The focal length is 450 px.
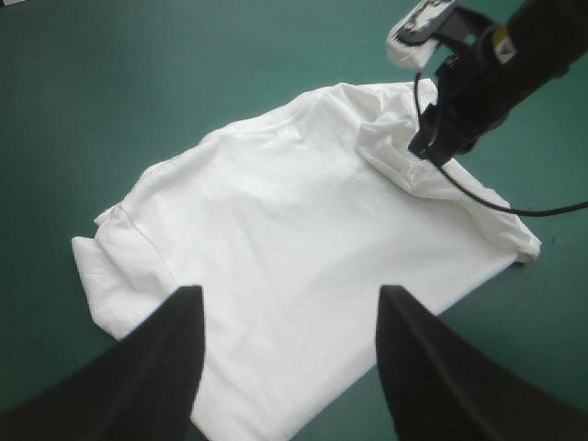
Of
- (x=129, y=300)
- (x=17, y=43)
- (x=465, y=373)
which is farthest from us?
(x=17, y=43)

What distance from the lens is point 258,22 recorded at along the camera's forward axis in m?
0.60

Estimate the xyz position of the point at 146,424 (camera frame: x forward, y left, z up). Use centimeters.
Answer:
(7.7, 2.4, -3.8)

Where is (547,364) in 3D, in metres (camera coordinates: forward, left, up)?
(0.463, -0.259, -0.168)

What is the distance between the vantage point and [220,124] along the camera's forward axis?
52.7 cm

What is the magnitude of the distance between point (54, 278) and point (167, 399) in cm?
39.1

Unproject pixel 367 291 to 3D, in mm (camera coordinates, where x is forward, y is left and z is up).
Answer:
(464, -79, -96)

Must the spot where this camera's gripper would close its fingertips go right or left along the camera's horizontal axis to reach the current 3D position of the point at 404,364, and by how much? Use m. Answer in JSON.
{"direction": "right", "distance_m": 0.023}

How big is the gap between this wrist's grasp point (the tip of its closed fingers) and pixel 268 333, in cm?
32.6

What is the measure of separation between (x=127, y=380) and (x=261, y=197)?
40.9cm

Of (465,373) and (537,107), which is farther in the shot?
(537,107)

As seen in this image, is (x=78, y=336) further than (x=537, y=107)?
No

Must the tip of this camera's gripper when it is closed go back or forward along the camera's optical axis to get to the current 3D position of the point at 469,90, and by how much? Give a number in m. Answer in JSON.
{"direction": "forward", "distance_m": 0.244}

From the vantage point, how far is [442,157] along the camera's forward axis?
41.2 cm

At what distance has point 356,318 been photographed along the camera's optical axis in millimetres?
451

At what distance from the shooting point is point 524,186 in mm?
555

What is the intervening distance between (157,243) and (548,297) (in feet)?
1.36

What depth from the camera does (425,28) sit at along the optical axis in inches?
13.75

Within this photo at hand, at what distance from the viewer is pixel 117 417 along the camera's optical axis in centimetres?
6.4

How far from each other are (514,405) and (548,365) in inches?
18.76

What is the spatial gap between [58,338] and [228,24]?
0.42 m

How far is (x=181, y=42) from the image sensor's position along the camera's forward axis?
0.57 meters

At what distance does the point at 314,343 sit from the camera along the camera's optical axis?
43.3cm

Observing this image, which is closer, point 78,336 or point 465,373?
point 465,373

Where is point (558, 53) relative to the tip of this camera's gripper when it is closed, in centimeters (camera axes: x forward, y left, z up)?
(17.8, -17.2, 12.5)

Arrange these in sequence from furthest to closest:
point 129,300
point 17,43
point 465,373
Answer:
point 17,43
point 129,300
point 465,373

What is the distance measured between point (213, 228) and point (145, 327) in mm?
373
